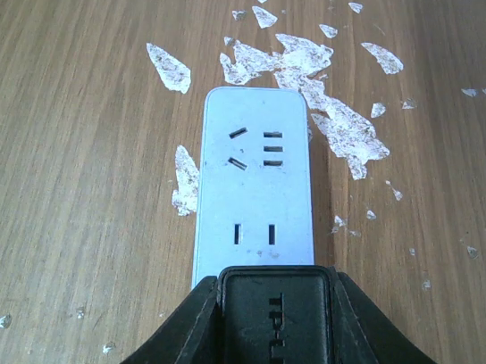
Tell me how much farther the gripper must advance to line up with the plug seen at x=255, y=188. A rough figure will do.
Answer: approximately 2 inches
